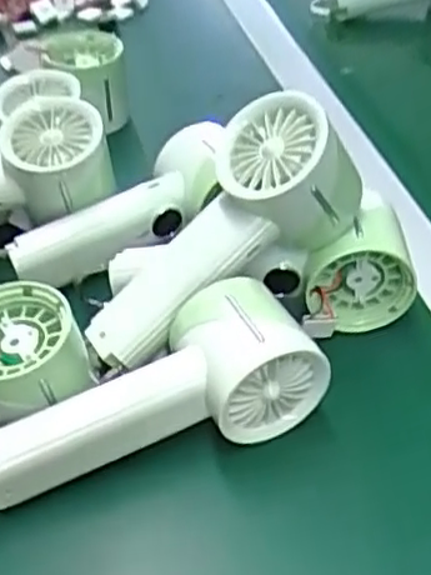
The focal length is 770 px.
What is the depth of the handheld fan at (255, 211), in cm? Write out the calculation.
Endpoints: (84, 334), (353, 160)
Real size ≈ 18.3 cm
Size in pixels = √((353 - 84)² + (334 - 160)²) = 320 px
Distance from the camera = focal length × real size / size in pixels = 770 × 18.3 / 320 = 44.0 cm
